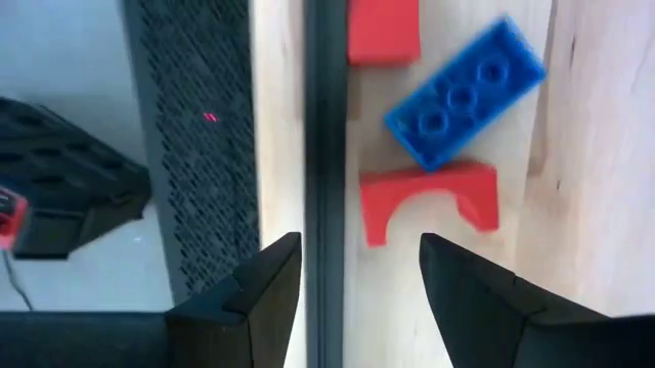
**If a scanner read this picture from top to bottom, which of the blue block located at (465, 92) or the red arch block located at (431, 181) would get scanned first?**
the blue block

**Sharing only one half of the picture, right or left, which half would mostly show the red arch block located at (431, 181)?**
right

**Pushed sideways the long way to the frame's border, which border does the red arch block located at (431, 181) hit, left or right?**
left

